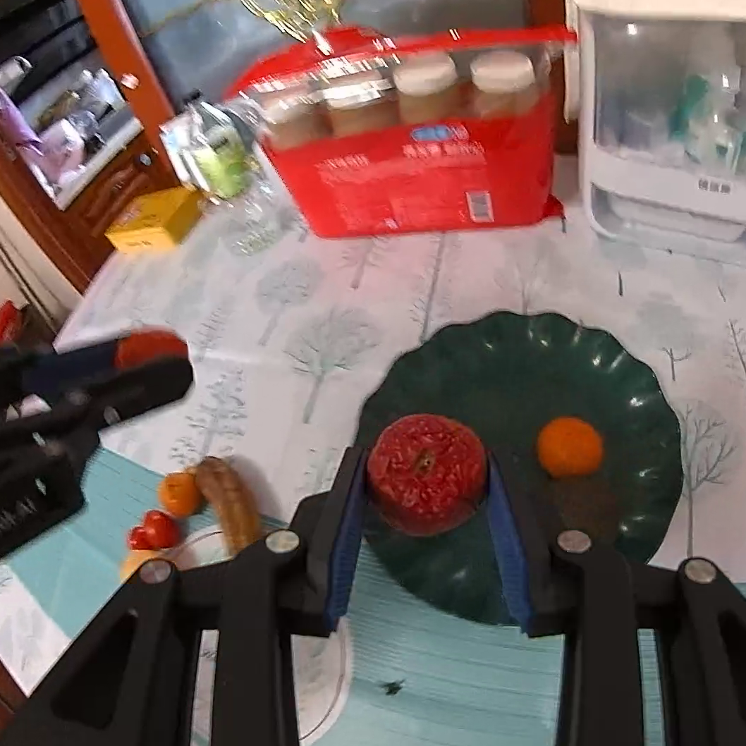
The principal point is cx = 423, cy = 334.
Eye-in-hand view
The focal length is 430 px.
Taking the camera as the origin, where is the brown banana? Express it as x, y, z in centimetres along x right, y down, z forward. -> (-15.5, 11.8, 29.7)
